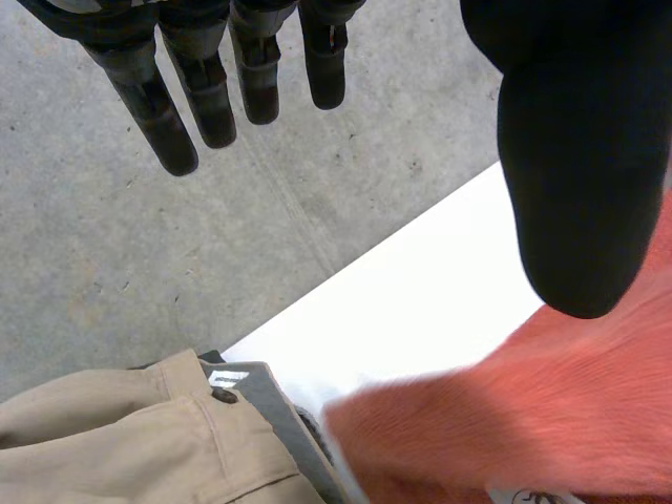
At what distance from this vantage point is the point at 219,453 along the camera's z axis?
0.743 feet

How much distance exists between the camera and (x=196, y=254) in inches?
22.31

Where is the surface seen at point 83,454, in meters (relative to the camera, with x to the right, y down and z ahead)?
(-0.121, 0.095, 0.194)

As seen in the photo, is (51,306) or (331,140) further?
(331,140)

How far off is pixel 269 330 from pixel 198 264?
13.3 cm

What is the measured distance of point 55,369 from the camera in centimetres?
51.6

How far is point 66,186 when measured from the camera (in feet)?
1.653

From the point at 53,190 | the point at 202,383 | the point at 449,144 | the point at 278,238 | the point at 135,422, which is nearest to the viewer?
the point at 135,422

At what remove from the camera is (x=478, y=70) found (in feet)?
2.325

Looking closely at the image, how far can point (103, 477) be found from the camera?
0.191 m

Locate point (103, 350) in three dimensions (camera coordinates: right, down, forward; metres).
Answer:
(-0.305, 0.124, 0.534)

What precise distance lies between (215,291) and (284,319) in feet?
0.342

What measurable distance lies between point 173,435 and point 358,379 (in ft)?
0.518

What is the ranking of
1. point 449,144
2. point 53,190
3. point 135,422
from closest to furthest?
point 135,422, point 53,190, point 449,144

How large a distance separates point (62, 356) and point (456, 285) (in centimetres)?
48.9

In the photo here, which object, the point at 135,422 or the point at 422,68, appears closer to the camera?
the point at 135,422

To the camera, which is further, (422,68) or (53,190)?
(422,68)

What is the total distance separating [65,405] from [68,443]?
86mm

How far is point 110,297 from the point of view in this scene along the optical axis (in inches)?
20.95

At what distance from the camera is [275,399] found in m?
0.297

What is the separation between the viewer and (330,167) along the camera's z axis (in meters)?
0.626

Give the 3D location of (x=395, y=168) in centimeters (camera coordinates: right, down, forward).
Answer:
(9.4, -14.1, 66.7)

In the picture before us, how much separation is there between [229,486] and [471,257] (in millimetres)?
320
